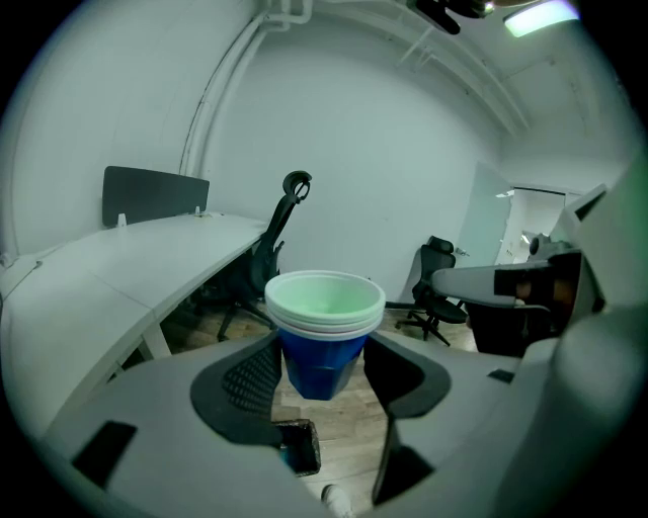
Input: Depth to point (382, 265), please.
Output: 168.2 centimeters.
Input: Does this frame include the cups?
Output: Yep.
